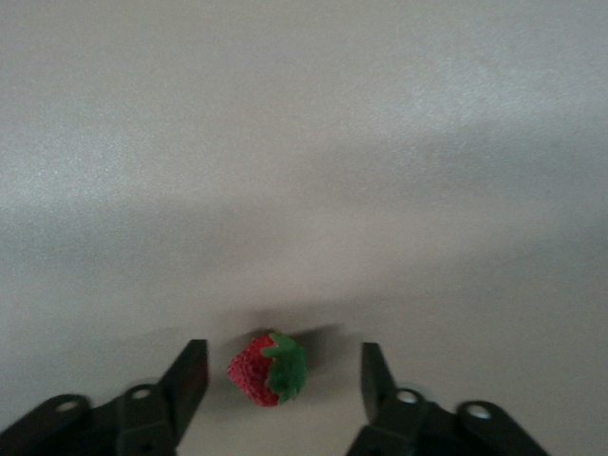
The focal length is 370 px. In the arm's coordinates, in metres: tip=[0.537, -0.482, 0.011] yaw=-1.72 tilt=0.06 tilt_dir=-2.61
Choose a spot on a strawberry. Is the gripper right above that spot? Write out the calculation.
Strawberry: pixel (269, 369)
Going straight down, the gripper lands at: (283, 371)
Gap right in the picture ≈ -0.006 m
Gap up in the picture ≈ 0.005 m
Picture right, in the arm's axes = (cos(yaw), sin(yaw)) = (cos(-1.72), sin(-1.72)) = (-0.149, -0.989)
Picture up, in the arm's axes = (-sin(yaw), cos(yaw)) = (0.989, -0.149)
Move = gap right × picture right + gap up × picture up = -0.006 × (-0.149, -0.989) + 0.005 × (0.989, -0.149) = (0.006, 0.005) m
Target = tip + move = (0.537, -0.482) + (0.006, 0.005) = (0.543, -0.477) m
Distance to move = √(0.006² + 0.005²) = 0.008 m
Lined up (within 0.02 m)? 0.008 < 0.02, so yes
